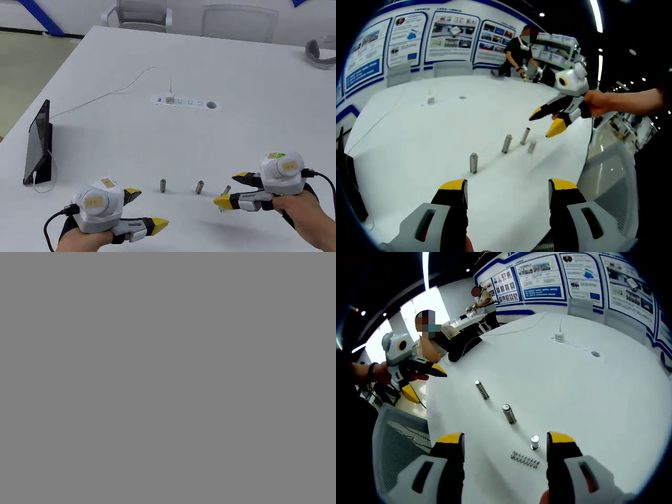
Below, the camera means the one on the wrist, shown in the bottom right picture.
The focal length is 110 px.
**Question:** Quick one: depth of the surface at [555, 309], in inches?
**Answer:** 69.6 in.

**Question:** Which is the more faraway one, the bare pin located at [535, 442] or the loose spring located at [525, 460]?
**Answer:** The loose spring.

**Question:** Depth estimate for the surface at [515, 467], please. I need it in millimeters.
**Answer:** 153 mm.

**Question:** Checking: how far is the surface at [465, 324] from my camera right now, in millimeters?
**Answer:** 1703 mm.

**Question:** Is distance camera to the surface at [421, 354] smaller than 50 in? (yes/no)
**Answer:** Yes.

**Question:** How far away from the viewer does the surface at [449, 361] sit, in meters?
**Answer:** 0.557 m.

